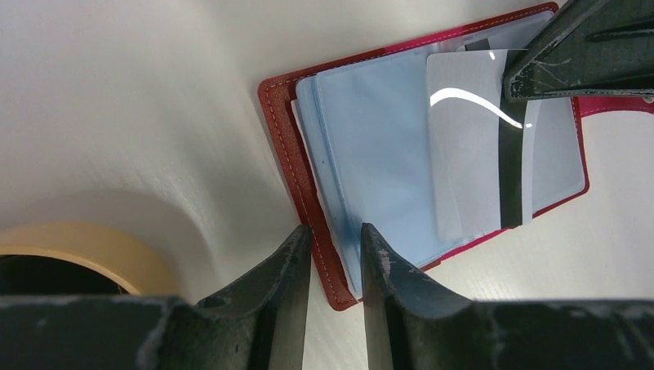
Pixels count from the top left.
How far away from the viewer does point 607,64 sit? In cm, please. Just the number.
=> 13.2
Which is farther from the spot the photo was taken from, point 210,128 or the credit card at 472,166?
=> credit card at 472,166
Tell me the distance from the viewpoint to the card holder at 380,147. In cm, please. Just the number.
=> 14.9
What's the spatial distance between the card holder at 380,147 and the credit card at 472,166? In cm, please. Just the number.
=> 4.8
How far is point 380,268 from me, looking through this camera? In cm, please. Just the number.
=> 9.4
Looking at this photo, what's the depth of point 293,60? In cm, please. Just the number.
=> 14.3
Guess how far point 380,20 is from the lens. In cm, please. Just the number.
=> 15.2
Roughly how far is point 380,20 from point 607,64 in the actual scene? In cm, please. Just the number.
=> 9.1
